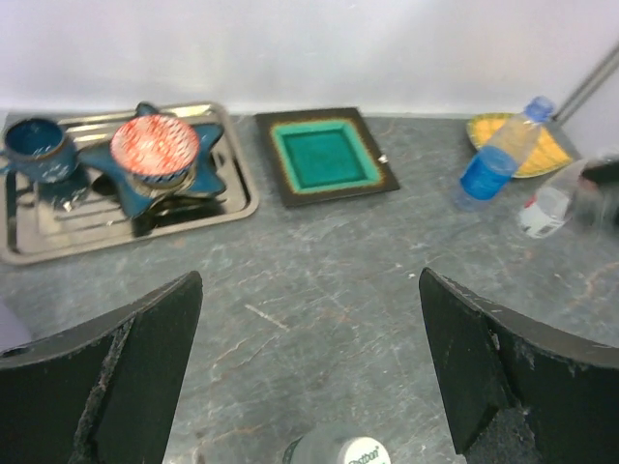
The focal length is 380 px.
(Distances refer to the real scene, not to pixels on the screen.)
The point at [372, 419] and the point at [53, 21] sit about 27.3 inches from each other.
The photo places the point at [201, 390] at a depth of 17.6 inches.
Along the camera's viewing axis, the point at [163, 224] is 21.6 inches out.
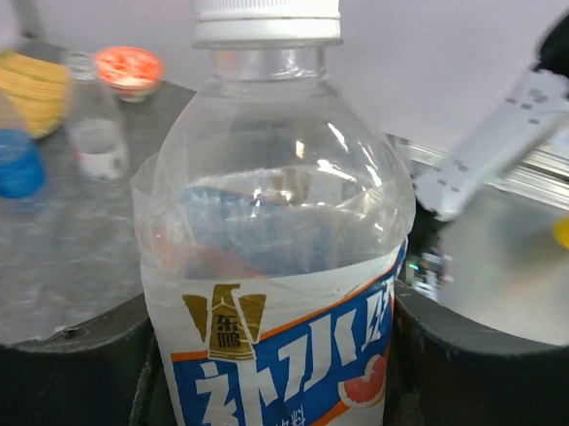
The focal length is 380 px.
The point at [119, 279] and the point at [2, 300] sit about 5.1 inches from each other.
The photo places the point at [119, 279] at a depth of 19.5 inches.
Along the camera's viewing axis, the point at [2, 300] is 17.6 inches out.
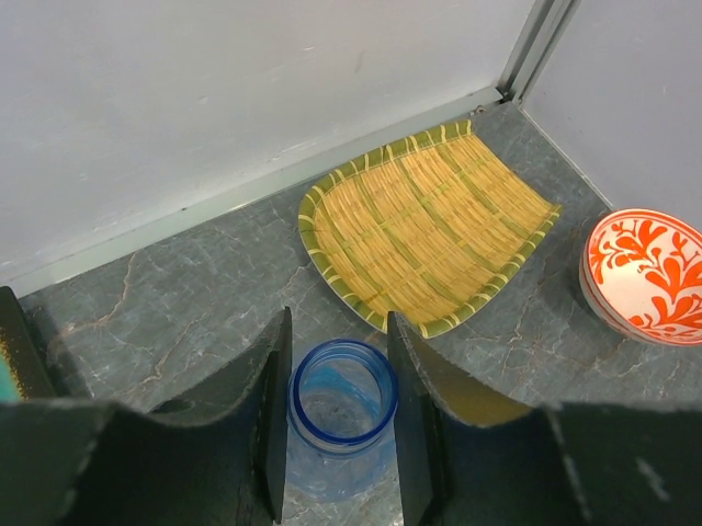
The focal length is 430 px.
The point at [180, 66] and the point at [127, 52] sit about 1.4 inches from each other.
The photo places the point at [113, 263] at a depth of 14.3 inches.
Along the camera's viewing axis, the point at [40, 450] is 1.3 inches out.
